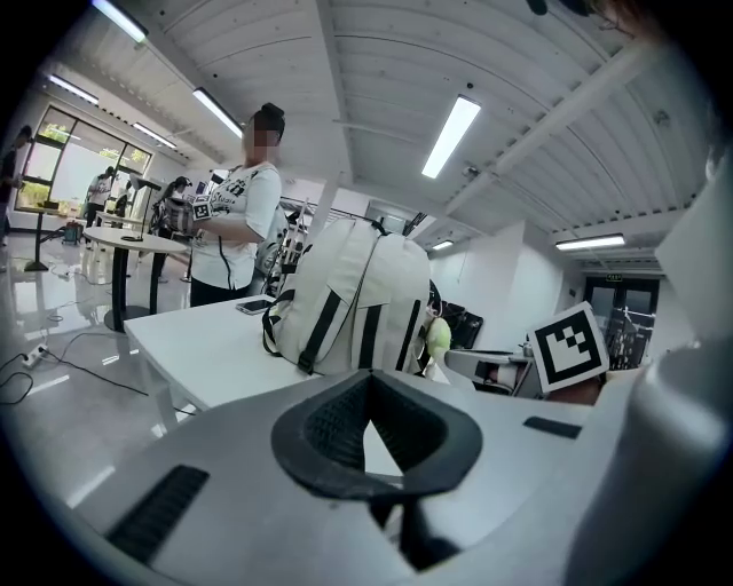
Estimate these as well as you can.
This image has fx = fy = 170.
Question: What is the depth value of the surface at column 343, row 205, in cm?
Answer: Around 434.5 cm.

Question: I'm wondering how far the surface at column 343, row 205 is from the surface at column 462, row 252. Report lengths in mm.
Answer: Around 3535 mm.

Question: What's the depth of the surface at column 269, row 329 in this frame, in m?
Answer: Around 0.362 m.

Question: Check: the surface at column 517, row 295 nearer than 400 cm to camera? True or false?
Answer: True.

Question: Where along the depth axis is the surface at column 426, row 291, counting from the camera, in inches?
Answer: Around 15.4 in.

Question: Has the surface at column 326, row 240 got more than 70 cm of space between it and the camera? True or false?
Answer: False.

